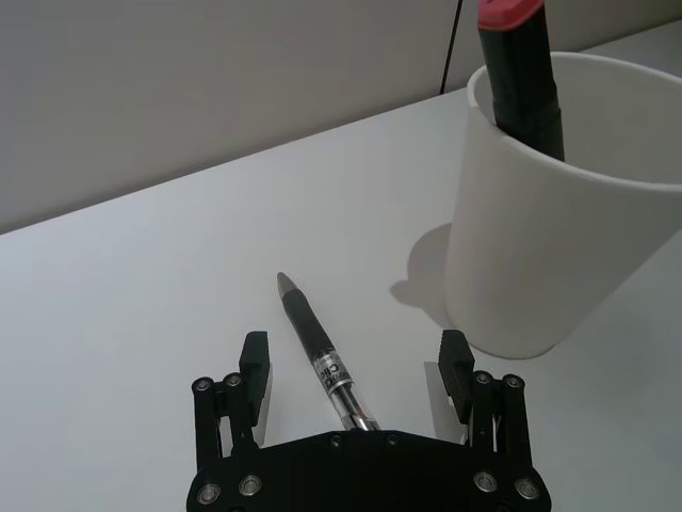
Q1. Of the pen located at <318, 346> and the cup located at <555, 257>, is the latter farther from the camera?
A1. No

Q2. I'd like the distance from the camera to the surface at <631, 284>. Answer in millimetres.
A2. The camera is 232mm from the surface at <631, 284>.

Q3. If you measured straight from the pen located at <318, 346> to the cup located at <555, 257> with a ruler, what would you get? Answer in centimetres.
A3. Around 10.5cm, point to point.

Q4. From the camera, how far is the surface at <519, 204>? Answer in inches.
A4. Its depth is about 5.1in.

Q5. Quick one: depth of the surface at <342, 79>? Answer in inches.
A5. Roughly 12.6in.

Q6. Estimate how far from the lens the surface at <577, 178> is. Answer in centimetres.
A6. The depth is 11.2cm.

